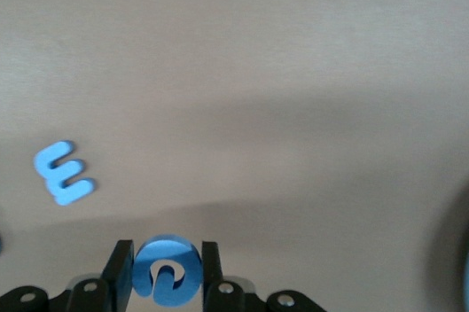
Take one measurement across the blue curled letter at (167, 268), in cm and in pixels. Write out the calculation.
Physical span ≈ 3.2 cm
Endpoints: (167, 235), (167, 306)
Span in pixels = 306 - 235 = 71 px
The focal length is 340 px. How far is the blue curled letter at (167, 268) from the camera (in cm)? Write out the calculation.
Distance from the camera = focal length * physical span / span in pixels = 340 * 3.2 / 71 = 15.3 cm
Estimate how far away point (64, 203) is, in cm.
21.5
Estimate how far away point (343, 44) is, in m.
0.219
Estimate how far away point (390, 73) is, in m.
0.223
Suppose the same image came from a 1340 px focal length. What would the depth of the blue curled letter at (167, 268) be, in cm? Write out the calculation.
Distance from the camera = focal length * physical span / span in pixels = 1340 * 3.2 / 71 = 60.4 cm
